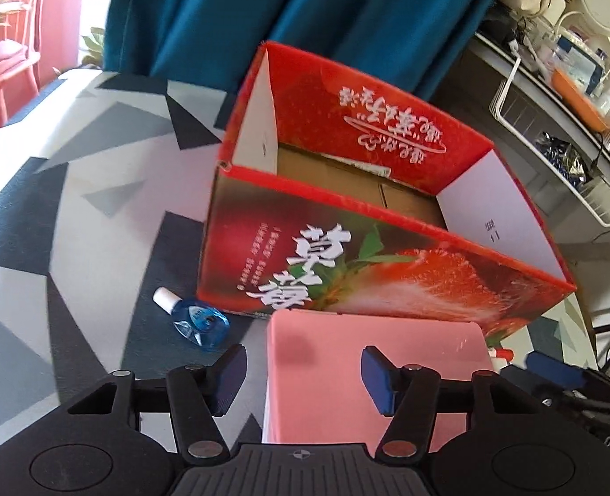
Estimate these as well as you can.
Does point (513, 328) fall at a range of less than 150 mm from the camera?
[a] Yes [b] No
[b]
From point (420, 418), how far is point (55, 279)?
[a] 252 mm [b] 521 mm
[a]
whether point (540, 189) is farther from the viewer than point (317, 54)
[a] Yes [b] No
[a]
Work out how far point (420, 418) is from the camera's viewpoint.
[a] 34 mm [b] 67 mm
[b]
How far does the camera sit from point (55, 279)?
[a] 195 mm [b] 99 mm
[a]
